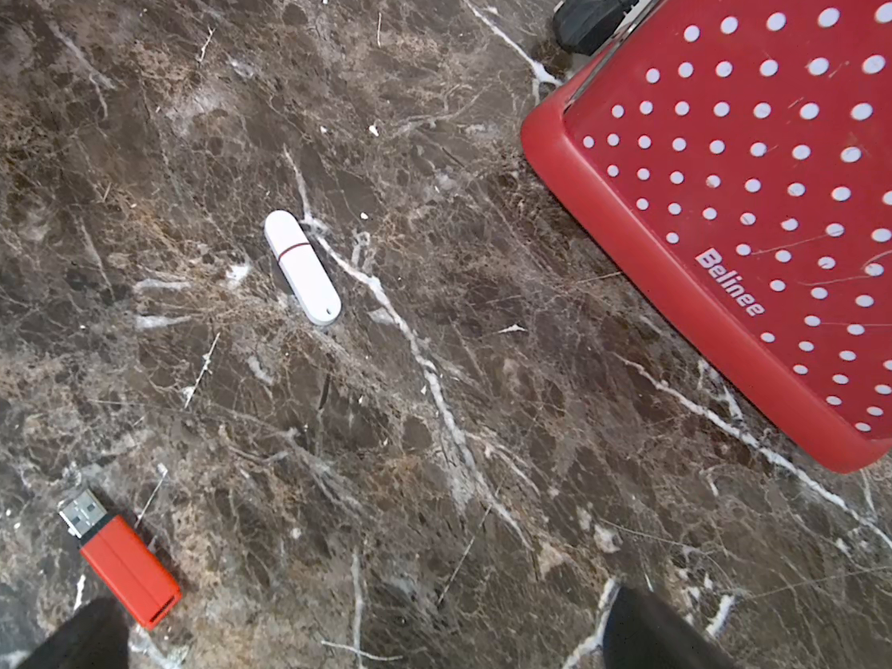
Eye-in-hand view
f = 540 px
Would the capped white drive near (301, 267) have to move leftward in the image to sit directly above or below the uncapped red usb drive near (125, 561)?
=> yes
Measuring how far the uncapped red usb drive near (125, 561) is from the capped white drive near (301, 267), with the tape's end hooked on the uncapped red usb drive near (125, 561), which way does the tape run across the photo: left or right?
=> right
